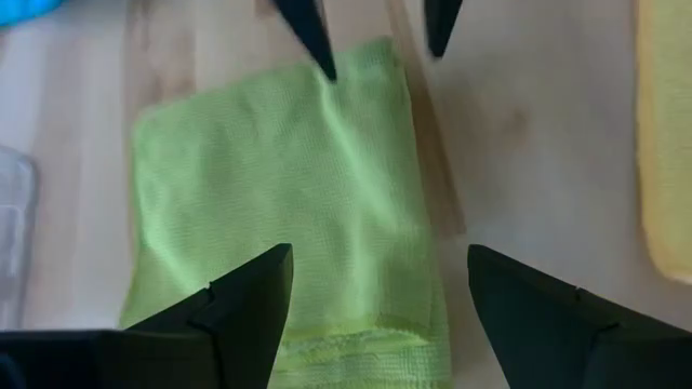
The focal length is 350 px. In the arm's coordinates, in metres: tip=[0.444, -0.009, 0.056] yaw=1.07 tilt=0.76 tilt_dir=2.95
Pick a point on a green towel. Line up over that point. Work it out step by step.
Green towel: pixel (275, 162)
Spot straight below the gripper: (391, 268)
Offset right in the picture ≈ -0.055 m
Offset up in the picture ≈ 0.054 m
Picture right, in the arm's axes = (cos(yaw), sin(yaw)) = (cos(1.07), sin(1.07)) = (0.480, 0.877)
Picture up, in the arm's axes = (-sin(yaw), cos(yaw)) = (-0.877, 0.480)
Move = offset right × picture right + offset up × picture up = -0.055 × (0.480, 0.877) + 0.054 × (-0.877, 0.480) = (-0.074, -0.022) m
New position = tip + move = (0.444, -0.009) + (-0.074, -0.022) = (0.370, -0.031) m
Distance to move = √((-0.074)² + (-0.022)²) = 0.077 m
Lined up to begin with (within 0.02 m)? 0.077 ≥ 0.02, so no
